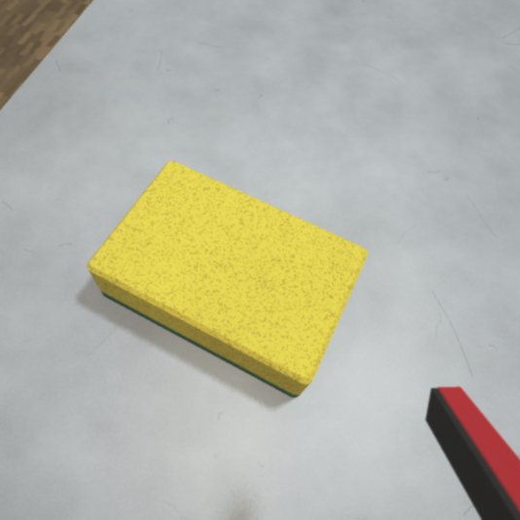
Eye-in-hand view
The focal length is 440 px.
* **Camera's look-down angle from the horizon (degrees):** 62
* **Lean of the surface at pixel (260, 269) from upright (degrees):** 90
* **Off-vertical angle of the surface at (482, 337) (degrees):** 90
